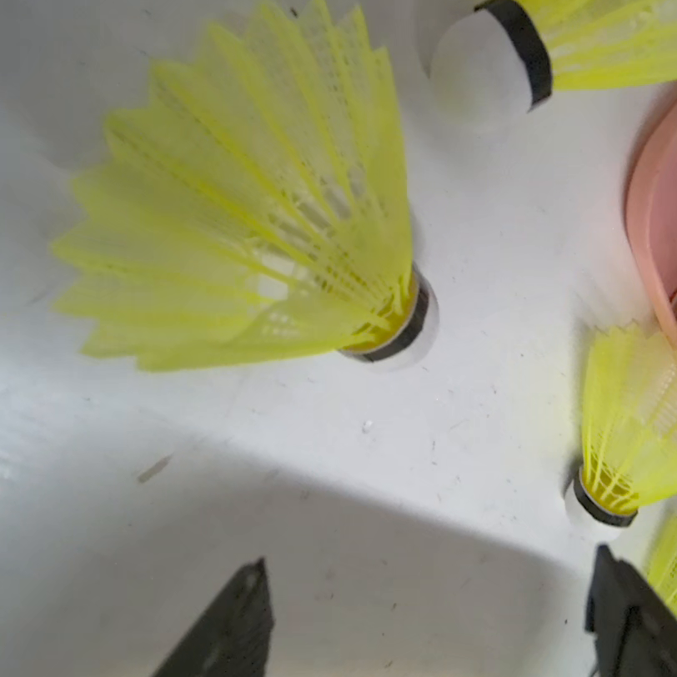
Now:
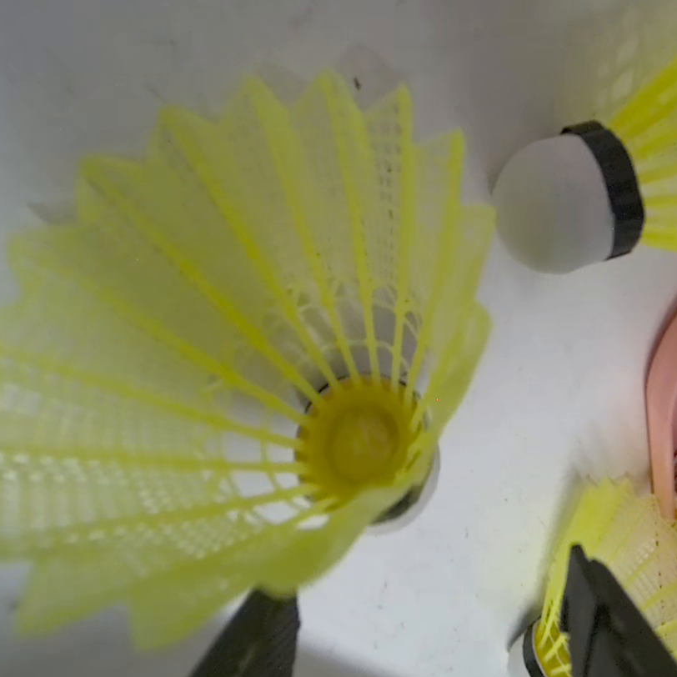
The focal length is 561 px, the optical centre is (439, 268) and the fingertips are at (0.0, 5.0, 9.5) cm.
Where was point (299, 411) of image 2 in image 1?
[317, 289]
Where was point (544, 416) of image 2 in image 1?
[538, 274]
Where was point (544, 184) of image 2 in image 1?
[466, 58]
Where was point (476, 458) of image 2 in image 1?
[484, 319]
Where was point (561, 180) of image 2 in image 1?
[481, 51]
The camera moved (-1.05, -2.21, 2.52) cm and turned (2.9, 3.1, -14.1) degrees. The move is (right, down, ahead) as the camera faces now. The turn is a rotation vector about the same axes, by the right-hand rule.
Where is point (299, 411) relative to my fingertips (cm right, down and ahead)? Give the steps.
In image 1: (317, 289)
Lens distortion: small
With the camera's turn undone = (317, 289) rotated by (-2.9, -3.1, 14.1) degrees = (280, 283)
Parallax in y = 283 - 411 = -128 px
Pixels from centre = 283 - 268 = 15 px
Depth = (focal length × move down - pixels from centre × move ahead) / parallax = (561 × (-2.21) - 15 × 2.52) / (-128) = (-1239.81 - 37.8) / (-128) = -1277.61 / (-128) = 10.0 cm
Right of the camera = (x - centre x) × depth / focal length = (299 - 439) × 10.0 / 561 = -2.5 cm
Down from the camera = (y - centre y) × depth / focal length = (411 - 268) × 10.0 / 561 = 2.5 cm
Offset = (right, down, depth) - fingertips = (-2.5, 2.5, 10.0) - (0.0, 5.0, 9.5) = (-2.5, -2.5, 0.5) cm
Between the fingers? no
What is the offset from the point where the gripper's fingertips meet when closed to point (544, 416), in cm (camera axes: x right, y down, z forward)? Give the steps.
In image 1: (538, 274)
Lens distortion: small, but non-square pixels can throw off triangulation
Estimated depth ≈ 16.1 cm
Right of the camera ≈ 3.0 cm
Down from the camera ≈ 4.0 cm
Offset = (right, down, depth) - fingertips = (3.0, 4.0, 16.1) - (0.0, 5.0, 9.5) = (3.0, -1.0, 6.6) cm
Between the fingers? no
